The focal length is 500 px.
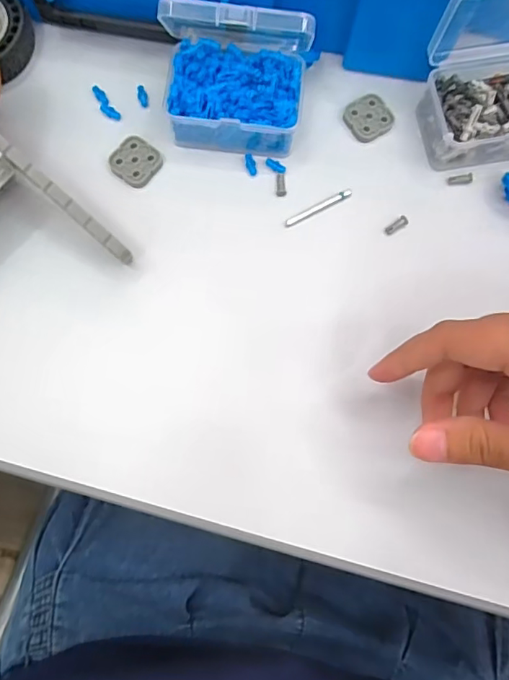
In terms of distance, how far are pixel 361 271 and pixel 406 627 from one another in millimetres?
280

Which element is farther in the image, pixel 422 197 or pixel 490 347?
pixel 422 197

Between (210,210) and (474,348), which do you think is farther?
(210,210)

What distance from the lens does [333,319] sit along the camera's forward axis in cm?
28.0

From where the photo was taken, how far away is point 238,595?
364 millimetres

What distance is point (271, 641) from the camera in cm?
36.9

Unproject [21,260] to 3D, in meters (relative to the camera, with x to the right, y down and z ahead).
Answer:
(-0.128, -0.044, 0.276)

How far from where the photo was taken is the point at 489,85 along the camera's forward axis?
0.283 metres

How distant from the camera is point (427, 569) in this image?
0.253 metres

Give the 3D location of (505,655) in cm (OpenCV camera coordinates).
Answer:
(20.0, 25.2, 40.1)

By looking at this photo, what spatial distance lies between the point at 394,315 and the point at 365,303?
0.018 m

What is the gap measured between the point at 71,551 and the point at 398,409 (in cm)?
27.5

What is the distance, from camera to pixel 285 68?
274 mm

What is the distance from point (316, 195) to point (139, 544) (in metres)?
0.273

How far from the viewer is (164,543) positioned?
0.369 m

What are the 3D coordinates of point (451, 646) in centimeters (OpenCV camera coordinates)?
(14.9, 23.1, 37.8)

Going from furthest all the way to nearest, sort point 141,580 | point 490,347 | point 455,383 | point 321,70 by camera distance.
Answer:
point 141,580, point 321,70, point 455,383, point 490,347

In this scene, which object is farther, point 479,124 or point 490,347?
point 479,124

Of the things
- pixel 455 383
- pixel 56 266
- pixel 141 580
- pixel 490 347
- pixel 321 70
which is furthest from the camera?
pixel 141 580

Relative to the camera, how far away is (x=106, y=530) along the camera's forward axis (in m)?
0.376

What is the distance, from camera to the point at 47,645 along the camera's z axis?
35.8 cm

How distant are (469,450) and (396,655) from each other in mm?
262

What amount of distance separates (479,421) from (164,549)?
26.2 centimetres
